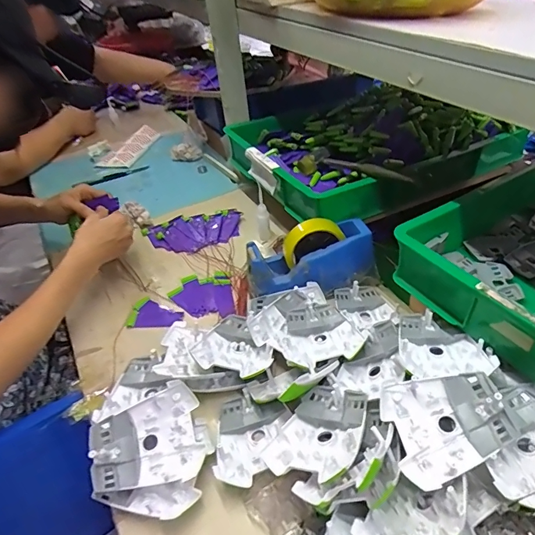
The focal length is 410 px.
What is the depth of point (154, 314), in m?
0.633
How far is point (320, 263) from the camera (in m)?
0.588
